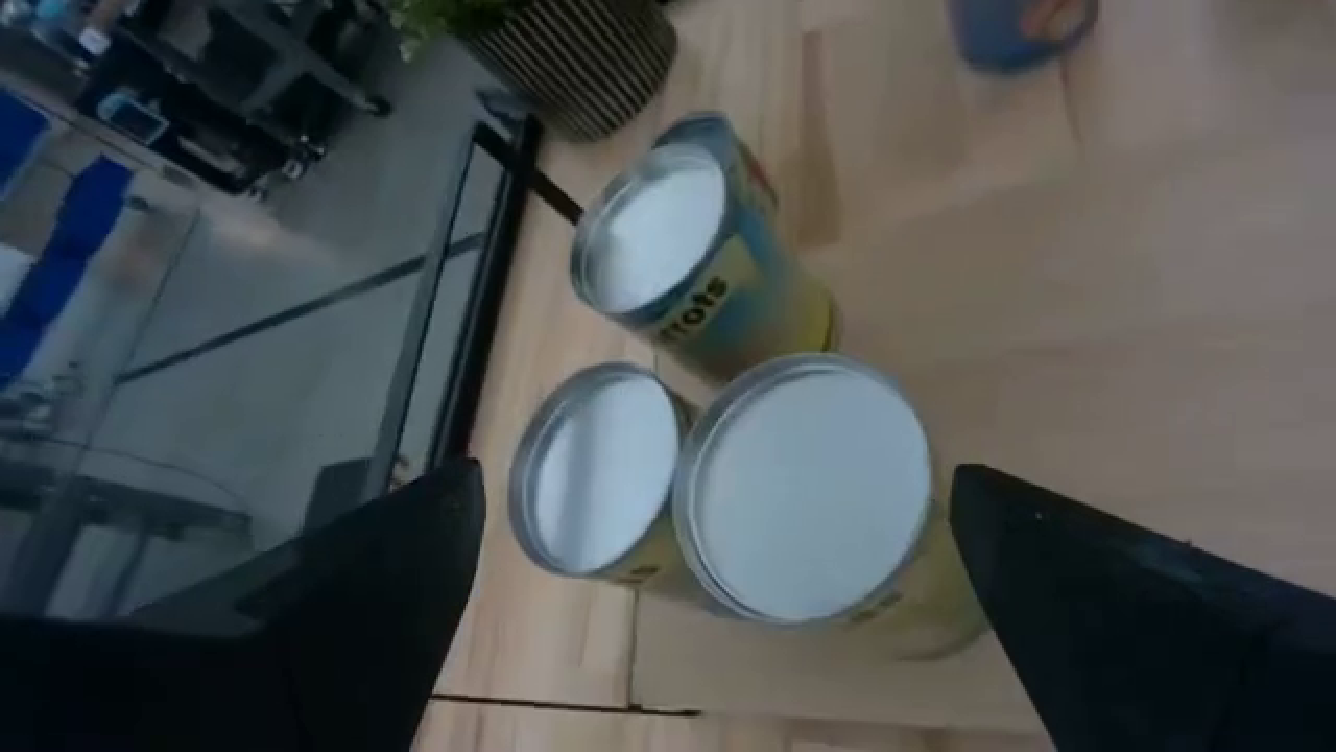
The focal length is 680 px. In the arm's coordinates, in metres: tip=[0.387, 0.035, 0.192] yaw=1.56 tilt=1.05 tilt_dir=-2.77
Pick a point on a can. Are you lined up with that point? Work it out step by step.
Can: at (815, 531)
Spot straight below the gripper: (859, 586)
Offset right in the image: about -0.010 m
Offset up in the image: about 0.016 m
Image right, in the arm's axes = (cos(yaw), sin(yaw)) = (cos(1.56), sin(1.56)) = (0.011, 1.000)
Image up, in the arm's axes = (-sin(yaw), cos(yaw)) = (-1.000, 0.011)
Move = offset right * image right + offset up * image up = -0.010 * (0.011, 1.000) + 0.016 * (-1.000, 0.011) = (-0.016, -0.010) m
Goal = tip + move = (0.387, 0.035) + (-0.016, -0.010) = (0.371, 0.025) m
Distance to move = sqrt((-0.016)^2 + (-0.010)^2) = 0.019 m
Lined up (within 0.02 m)? 0.019 < 0.02, so yes
